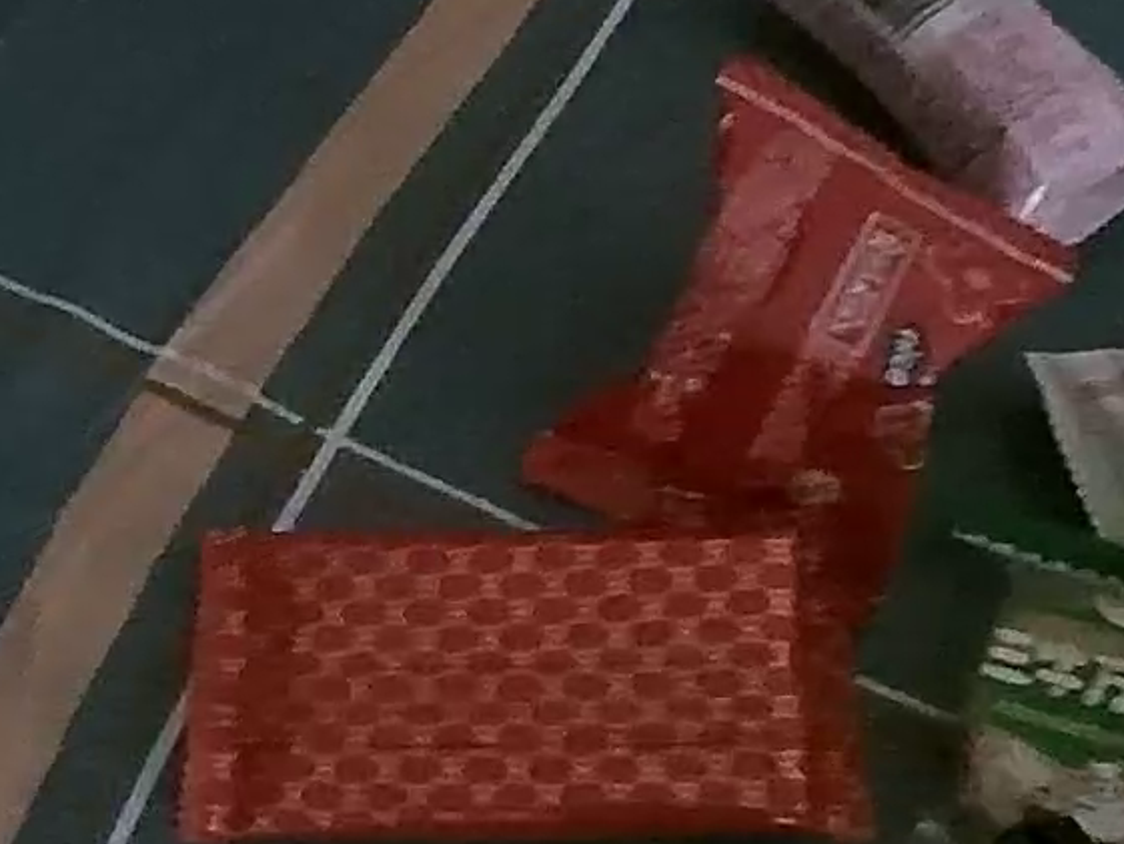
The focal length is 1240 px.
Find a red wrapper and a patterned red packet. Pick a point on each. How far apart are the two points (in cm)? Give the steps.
Red wrapper: pixel (842, 277), depth ≈ 19.7 cm
Patterned red packet: pixel (375, 684), depth ≈ 21.3 cm
Offset in the image plane ≈ 10.5 cm
Depth offset = 21.3 - 19.7 = 1.6 cm
Distance = √(offset in the image plane² + depth offset²) = √(10.5² + 1.6²) = 10.6 cm
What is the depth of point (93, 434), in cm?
25.2
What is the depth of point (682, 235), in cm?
25.6
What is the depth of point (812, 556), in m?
0.211
